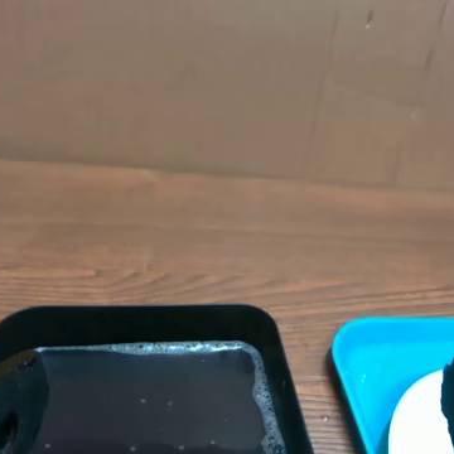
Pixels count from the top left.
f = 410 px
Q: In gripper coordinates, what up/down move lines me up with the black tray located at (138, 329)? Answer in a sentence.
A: The up/down offset of the black tray located at (138, 329) from the tool axis, in the gripper's frame, is 0.129 m down.
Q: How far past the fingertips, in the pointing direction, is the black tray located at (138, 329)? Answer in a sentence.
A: The forward offset of the black tray located at (138, 329) from the gripper's fingertips along the gripper's axis is 0.169 m.
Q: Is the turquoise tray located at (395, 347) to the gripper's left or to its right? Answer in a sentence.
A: To reach the turquoise tray located at (395, 347), the hand has to go right.
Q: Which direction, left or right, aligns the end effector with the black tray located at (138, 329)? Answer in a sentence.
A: Relative to the gripper, the black tray located at (138, 329) is on the left.
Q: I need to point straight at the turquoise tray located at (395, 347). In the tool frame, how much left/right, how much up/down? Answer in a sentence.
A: In the gripper frame, pointing the fingers straight at the turquoise tray located at (395, 347) calls for a shift of 0.124 m right and 0.168 m down.
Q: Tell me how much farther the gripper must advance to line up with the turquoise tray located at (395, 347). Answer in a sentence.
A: Along where the gripper points, the separation between its tips and the turquoise tray located at (395, 347) is 0.192 m.
